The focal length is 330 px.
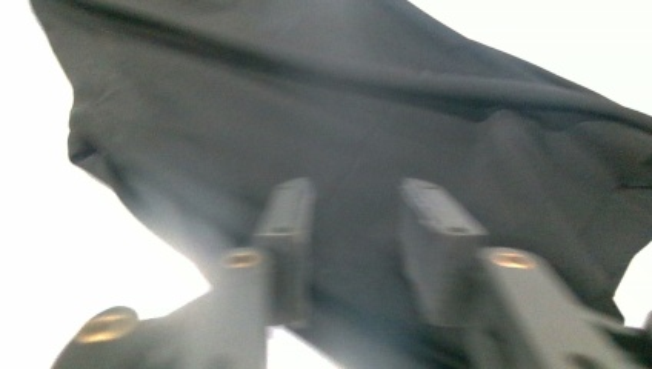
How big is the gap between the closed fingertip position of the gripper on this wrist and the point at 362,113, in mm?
81

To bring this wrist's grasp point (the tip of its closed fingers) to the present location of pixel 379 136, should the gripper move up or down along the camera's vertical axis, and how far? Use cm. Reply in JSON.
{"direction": "up", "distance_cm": 3.4}

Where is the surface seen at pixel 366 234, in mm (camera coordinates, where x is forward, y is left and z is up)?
(143, -18, -21)

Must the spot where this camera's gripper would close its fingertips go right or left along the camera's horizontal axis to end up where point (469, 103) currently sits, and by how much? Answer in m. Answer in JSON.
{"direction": "right", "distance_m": 0.067}

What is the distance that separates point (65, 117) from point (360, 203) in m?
0.18

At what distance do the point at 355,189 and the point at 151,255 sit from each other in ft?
0.32

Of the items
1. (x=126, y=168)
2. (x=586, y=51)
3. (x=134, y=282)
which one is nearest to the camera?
(x=134, y=282)

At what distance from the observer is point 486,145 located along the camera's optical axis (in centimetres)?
16.4

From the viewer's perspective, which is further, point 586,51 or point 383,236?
point 586,51

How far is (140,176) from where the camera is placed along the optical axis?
163 millimetres

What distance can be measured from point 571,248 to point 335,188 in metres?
0.10

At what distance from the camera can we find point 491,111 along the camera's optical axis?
173 millimetres

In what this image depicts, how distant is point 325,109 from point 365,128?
24 millimetres

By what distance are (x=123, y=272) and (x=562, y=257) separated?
7.16 inches

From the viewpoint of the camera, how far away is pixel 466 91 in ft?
0.57

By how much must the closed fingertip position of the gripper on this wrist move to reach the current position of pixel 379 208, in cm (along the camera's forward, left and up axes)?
(4.0, -1.6, -0.2)

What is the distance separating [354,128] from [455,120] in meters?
0.05

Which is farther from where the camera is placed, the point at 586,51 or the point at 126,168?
the point at 586,51

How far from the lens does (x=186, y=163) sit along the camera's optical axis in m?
0.17

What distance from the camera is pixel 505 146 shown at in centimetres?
16.2

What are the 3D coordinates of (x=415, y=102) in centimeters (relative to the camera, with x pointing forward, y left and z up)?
(17.7, -4.8, 4.4)

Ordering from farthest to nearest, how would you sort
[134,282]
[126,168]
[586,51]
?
[586,51], [126,168], [134,282]

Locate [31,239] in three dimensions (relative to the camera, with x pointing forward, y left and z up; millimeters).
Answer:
(158, 140, -26)

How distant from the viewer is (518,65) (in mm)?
187

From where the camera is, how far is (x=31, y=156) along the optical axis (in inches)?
7.21

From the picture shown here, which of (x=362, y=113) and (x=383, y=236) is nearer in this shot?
(x=383, y=236)

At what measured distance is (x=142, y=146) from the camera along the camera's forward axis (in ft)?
0.56
